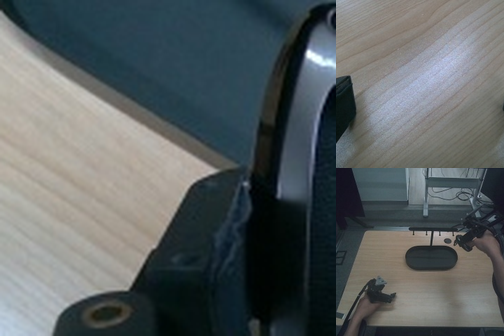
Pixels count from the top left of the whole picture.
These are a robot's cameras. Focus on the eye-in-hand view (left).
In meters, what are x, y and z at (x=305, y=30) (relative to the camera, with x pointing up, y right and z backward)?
(0.023, 0.022, -0.092)

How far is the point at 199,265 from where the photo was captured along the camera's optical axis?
72mm

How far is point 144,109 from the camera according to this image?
1.132 ft

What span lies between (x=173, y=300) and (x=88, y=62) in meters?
0.298

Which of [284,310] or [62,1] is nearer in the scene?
[284,310]

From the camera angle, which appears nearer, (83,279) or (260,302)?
(260,302)

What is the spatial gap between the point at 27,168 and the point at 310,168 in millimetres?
289

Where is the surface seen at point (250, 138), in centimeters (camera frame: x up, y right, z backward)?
(1.6, 4.7, -32.7)

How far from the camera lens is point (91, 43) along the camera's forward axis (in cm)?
35.7

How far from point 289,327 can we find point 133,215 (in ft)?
0.824

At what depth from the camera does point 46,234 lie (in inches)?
13.84

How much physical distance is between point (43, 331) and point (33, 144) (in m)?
0.106

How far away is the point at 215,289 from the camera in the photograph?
0.237 ft

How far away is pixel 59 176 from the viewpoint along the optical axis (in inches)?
13.92

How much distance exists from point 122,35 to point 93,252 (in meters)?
0.126

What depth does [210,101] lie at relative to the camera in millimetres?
335

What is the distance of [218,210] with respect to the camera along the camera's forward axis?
8.7 cm

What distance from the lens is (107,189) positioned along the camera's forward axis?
1.134ft

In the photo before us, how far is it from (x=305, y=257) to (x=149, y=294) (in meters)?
0.028

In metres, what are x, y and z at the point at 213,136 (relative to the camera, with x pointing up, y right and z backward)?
(0.018, 0.026, -0.332)
